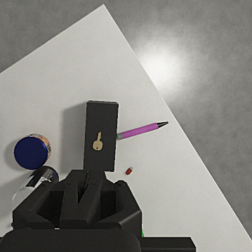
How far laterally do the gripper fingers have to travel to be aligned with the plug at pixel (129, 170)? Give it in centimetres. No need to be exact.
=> right: 7 centimetres
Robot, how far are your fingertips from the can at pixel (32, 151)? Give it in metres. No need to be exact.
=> roughly 0.36 metres
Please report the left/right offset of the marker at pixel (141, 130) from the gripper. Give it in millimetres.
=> right: 99 millimetres
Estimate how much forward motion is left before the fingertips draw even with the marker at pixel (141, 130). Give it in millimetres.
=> roughly 330 millimetres
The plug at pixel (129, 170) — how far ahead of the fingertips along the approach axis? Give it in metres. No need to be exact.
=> roughly 0.34 metres
